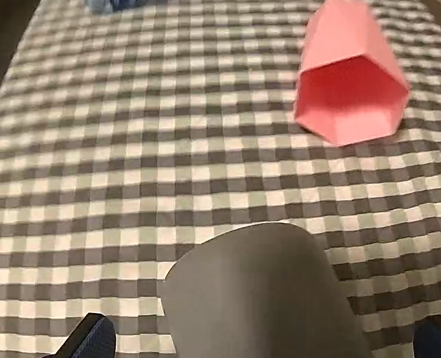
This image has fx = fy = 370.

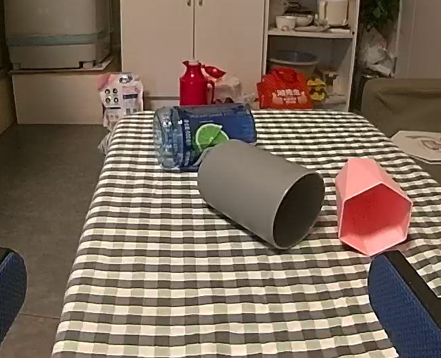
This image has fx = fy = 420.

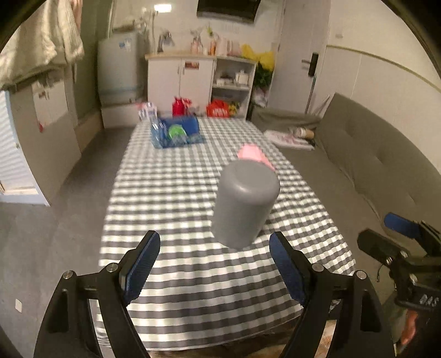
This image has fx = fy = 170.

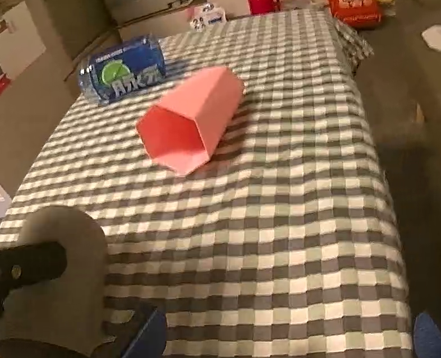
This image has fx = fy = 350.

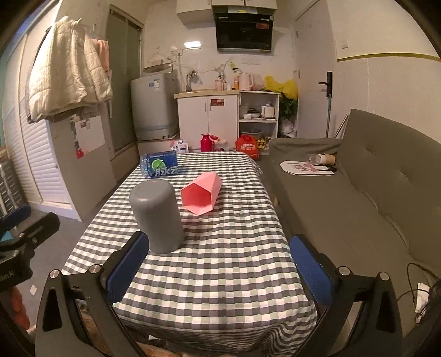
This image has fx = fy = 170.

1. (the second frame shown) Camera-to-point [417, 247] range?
It's about 35.4 cm away.
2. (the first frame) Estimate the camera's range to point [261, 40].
Somewhere near 27.3 cm.
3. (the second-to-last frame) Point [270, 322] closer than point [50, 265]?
Nope
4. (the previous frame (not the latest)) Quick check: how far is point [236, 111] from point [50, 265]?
I get 23.6 cm.
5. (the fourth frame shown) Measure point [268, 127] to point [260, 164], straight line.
Straight line: 4.8 cm.
